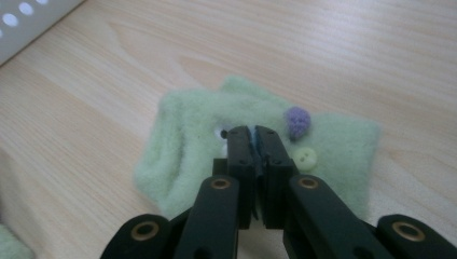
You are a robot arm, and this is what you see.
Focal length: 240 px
If a robot wrongly reported which side of the pale green fleece sock located at (x=198, y=111) the purple bobble is on, what did it report, left or right?
left
Starting above the pale green fleece sock located at (x=198, y=111), does the gripper need to move left in the image to reach the purple bobble?
no
